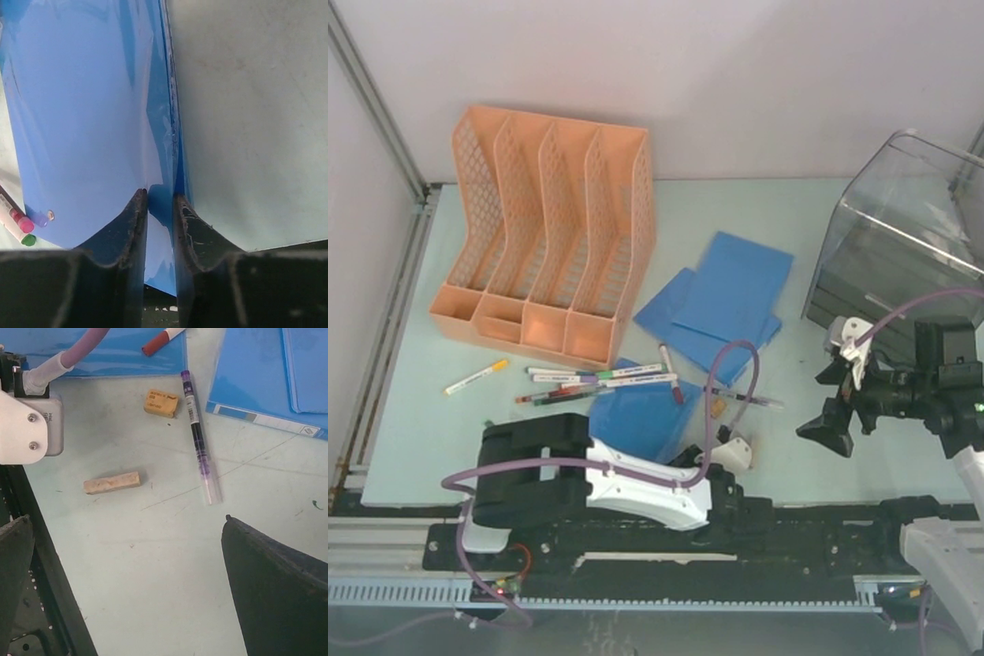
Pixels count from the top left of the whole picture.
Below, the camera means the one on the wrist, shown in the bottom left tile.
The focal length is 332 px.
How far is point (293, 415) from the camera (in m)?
0.316
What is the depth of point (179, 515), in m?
0.327
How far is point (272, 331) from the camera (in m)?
0.339
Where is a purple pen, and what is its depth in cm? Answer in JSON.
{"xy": [198, 437], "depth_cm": 33.2}
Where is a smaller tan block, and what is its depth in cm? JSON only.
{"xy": [161, 402], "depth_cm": 33.5}
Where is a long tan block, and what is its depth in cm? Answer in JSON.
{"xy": [111, 481], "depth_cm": 31.8}
